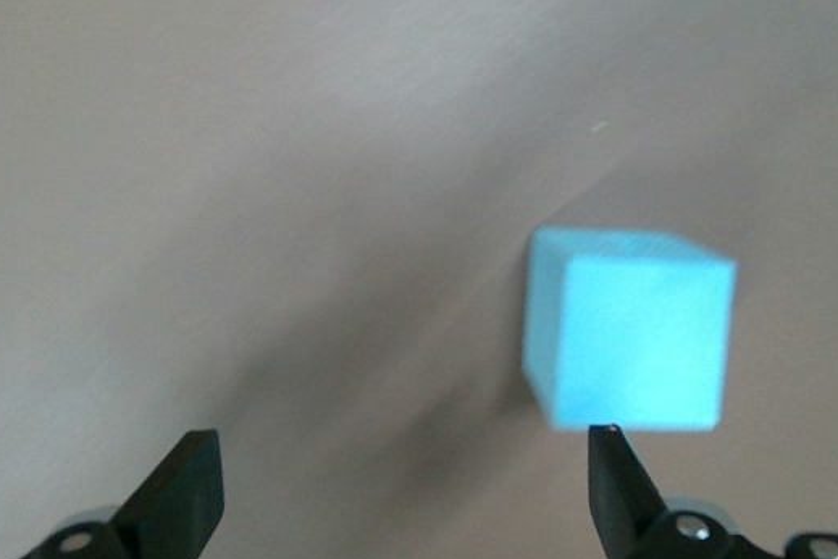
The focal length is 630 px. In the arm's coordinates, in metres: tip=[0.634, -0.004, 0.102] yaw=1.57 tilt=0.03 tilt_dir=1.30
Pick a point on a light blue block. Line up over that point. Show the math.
Light blue block: at (628, 309)
Where the gripper would land: (413, 316)
Offset right in the image ≈ 0.075 m
Offset up in the image ≈ 0.017 m
Image right, in the arm's axes = (cos(yaw), sin(yaw)) = (cos(1.57), sin(1.57)) = (0.001, 1.000)
Image up, in the arm's axes = (-sin(yaw), cos(yaw)) = (-1.000, 0.001)
Move = offset right × image right + offset up × image up = 0.075 × (0.001, 1.000) + 0.017 × (-1.000, 0.001) = (-0.017, 0.075) m
Target = tip + move = (0.634, -0.004) + (-0.017, 0.075) = (0.617, 0.071) m
Distance to move = √((-0.017)² + 0.075²) = 0.077 m
Lined up to begin with (within 0.02 m)? 0.077 ≥ 0.02, so no
